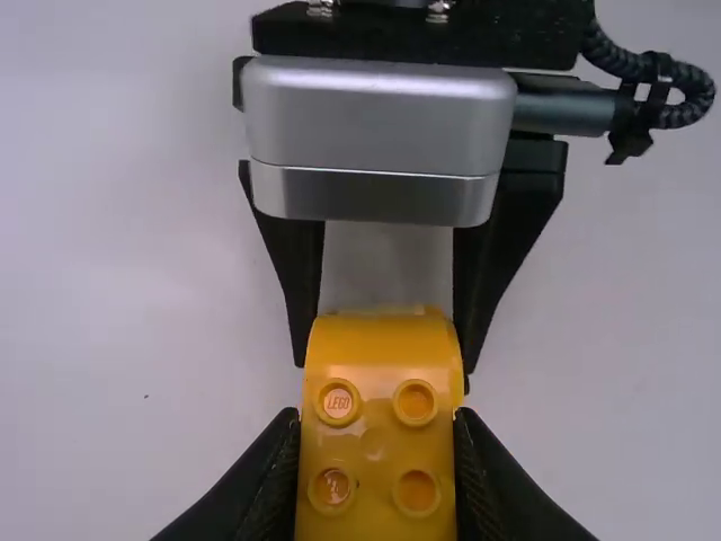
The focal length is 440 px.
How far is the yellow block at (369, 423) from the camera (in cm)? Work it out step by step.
Physical size ≈ 3.1 cm
Endpoints: (301, 420), (453, 427)
Apparent size = √((453 - 301)² + (427 - 420)²) = 152 px
Depth = focal length · physical size / apparent size = 440 · 3.1 / 152 = 9.0 cm
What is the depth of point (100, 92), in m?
0.254
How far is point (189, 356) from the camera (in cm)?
19.3
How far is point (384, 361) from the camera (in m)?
0.095
